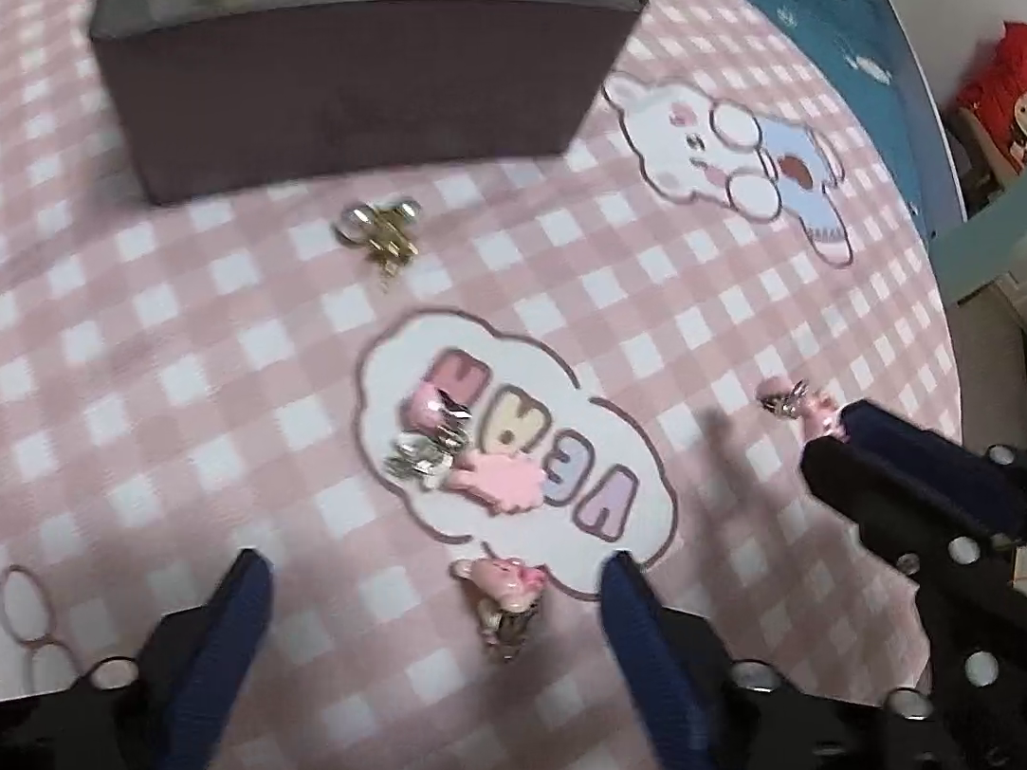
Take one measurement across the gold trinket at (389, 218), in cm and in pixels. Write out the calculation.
Actual size ≈ 2.0 cm
Opposite edges: (365, 251), (406, 197)
Size in pixels = sqrt((406 - 365)^2 + (251 - 197)^2) = 68 px
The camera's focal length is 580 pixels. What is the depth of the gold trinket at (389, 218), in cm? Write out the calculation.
Distance = focal length * actual size / size in pixels = 580 * 2.0 / 68 = 17.1 cm
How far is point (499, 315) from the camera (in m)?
0.162
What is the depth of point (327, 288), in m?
0.155
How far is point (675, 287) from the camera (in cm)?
17.5
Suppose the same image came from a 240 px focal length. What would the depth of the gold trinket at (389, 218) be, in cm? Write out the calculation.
Distance = focal length * actual size / size in pixels = 240 * 2.0 / 68 = 7.1 cm
